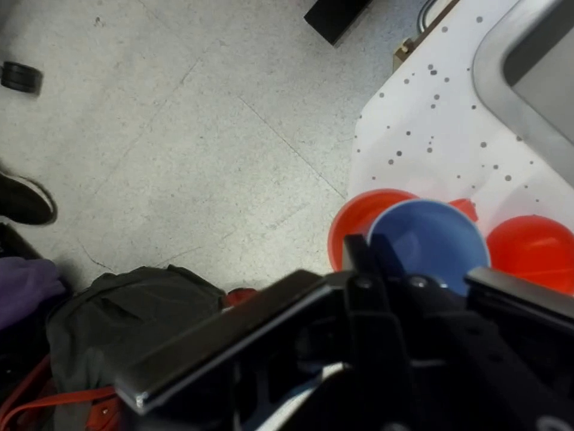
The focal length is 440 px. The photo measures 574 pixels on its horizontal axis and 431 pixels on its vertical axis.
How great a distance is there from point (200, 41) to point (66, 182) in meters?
0.416

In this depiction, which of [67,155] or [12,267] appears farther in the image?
[67,155]

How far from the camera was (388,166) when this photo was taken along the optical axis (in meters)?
0.255

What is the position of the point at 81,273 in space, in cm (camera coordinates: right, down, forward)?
(-44.9, 12.7, 96.8)

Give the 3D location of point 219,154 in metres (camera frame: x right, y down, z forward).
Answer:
(-0.129, -0.117, 0.847)

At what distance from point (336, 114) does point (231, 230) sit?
0.300 meters

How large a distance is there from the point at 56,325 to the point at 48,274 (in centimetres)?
30.5

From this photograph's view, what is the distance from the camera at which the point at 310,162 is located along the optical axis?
31.74 inches

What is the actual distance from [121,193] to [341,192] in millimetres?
456

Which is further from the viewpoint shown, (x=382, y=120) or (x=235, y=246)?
(x=235, y=246)

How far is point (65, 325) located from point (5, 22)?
673mm

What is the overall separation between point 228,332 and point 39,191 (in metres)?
1.013

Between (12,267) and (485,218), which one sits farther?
(12,267)

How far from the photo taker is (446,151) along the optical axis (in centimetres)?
24.6

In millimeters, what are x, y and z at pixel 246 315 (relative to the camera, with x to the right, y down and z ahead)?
(-10, 24, 106)

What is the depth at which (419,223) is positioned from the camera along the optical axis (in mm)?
195

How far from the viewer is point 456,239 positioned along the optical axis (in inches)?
7.40

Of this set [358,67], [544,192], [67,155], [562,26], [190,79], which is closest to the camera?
[544,192]

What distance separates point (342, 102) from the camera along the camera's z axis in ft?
2.548

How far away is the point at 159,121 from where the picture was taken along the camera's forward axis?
34.16 inches

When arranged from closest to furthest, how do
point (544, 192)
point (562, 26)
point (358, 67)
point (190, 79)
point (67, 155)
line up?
point (544, 192)
point (562, 26)
point (358, 67)
point (190, 79)
point (67, 155)

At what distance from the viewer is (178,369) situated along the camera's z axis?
0.284ft

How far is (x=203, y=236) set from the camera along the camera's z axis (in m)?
0.881
